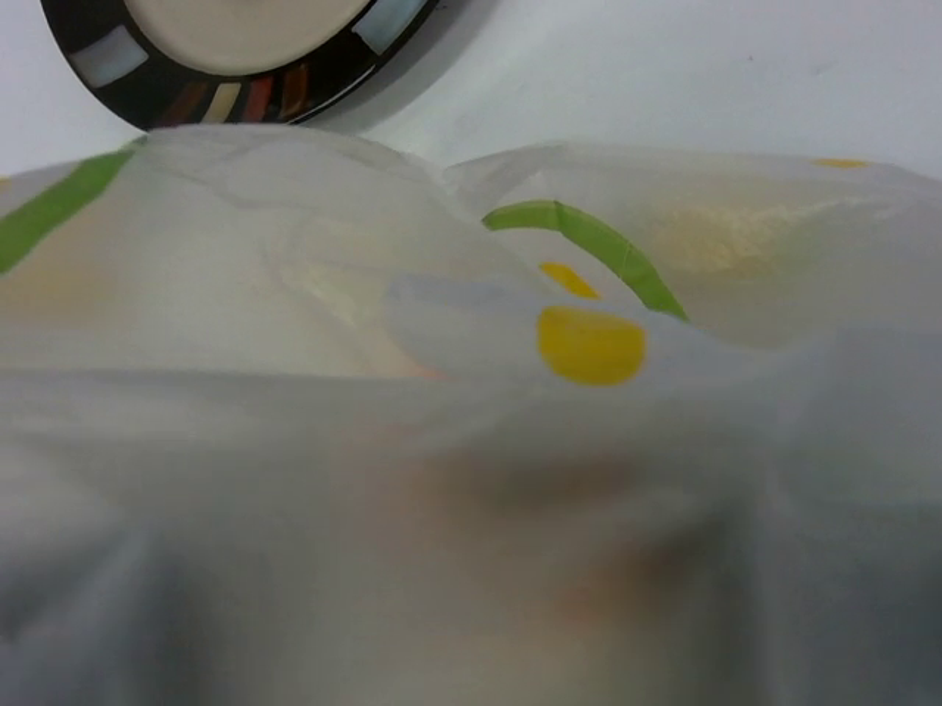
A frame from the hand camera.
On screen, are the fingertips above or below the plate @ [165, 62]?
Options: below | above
below
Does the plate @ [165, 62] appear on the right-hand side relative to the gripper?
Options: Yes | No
No
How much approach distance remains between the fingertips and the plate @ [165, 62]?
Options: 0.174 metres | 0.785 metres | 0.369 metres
0.174 metres
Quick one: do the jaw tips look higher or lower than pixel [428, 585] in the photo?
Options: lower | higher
higher
